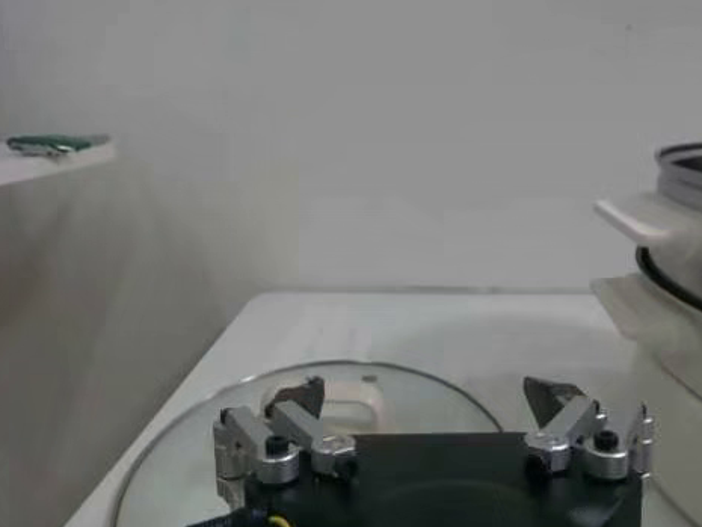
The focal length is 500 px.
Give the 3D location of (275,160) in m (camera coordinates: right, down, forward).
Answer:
(-0.092, -0.128, 0.633)

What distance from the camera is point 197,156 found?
2.117 feet

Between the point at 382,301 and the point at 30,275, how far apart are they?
1.637ft

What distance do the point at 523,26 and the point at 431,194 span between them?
0.703ft

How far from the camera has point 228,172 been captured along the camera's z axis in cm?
64.7

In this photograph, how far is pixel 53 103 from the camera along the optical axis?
648mm

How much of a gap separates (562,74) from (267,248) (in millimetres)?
422

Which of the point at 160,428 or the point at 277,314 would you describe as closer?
the point at 160,428

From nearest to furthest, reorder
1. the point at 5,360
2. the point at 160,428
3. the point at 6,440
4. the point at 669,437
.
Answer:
1. the point at 669,437
2. the point at 160,428
3. the point at 5,360
4. the point at 6,440

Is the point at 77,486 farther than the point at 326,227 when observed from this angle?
Yes

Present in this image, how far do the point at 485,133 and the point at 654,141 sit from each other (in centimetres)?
20.1

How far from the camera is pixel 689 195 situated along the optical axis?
25.7 centimetres

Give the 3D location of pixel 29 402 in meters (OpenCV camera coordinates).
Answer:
(-0.500, 0.217, 0.819)

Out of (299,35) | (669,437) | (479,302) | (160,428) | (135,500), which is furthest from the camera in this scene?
(479,302)

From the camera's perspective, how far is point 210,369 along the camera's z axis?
0.509 meters

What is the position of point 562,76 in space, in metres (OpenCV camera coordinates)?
(0.242, -0.214, 0.546)

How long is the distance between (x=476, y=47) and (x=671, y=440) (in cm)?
44.5

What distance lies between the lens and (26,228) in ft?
2.338

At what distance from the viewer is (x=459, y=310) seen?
603mm

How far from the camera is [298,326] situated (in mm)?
583

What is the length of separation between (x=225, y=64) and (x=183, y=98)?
0.069 metres

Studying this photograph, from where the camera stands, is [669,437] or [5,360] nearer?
[669,437]

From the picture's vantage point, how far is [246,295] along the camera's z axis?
70.5 centimetres
